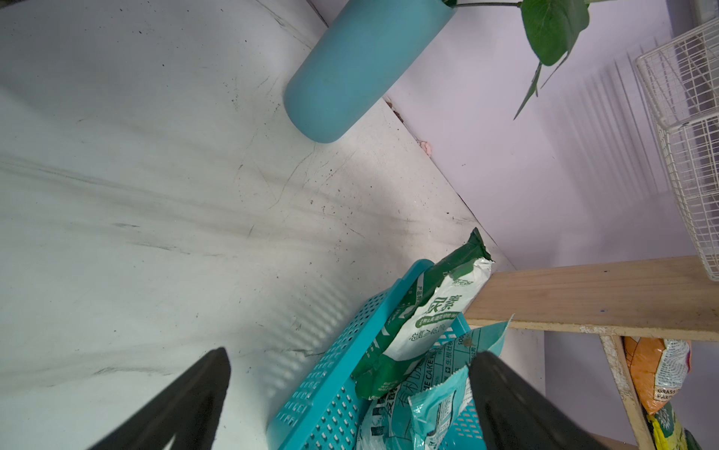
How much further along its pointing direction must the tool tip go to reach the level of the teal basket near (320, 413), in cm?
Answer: 4.4
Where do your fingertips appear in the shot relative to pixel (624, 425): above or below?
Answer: above
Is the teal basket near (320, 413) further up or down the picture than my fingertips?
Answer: down
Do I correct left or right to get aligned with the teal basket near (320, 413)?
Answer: left
